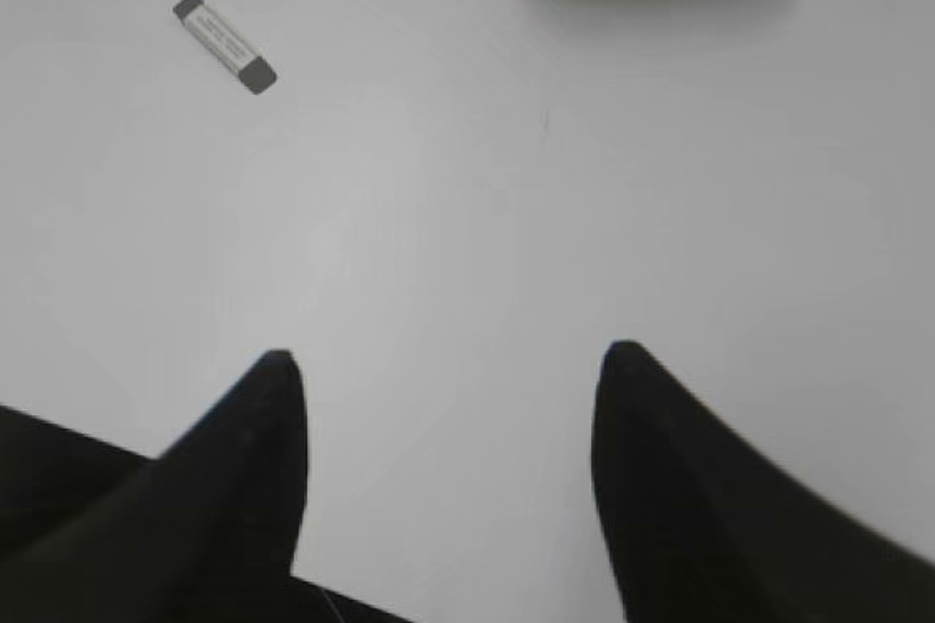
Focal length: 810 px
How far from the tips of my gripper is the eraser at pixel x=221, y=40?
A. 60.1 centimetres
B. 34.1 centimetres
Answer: B. 34.1 centimetres
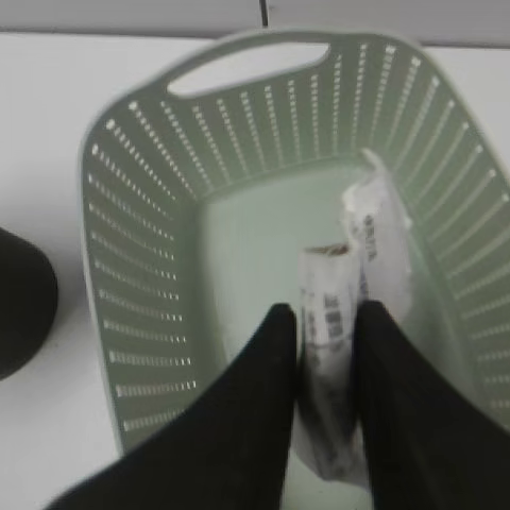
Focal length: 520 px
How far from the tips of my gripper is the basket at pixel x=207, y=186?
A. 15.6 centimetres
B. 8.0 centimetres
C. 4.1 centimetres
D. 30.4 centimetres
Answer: A. 15.6 centimetres
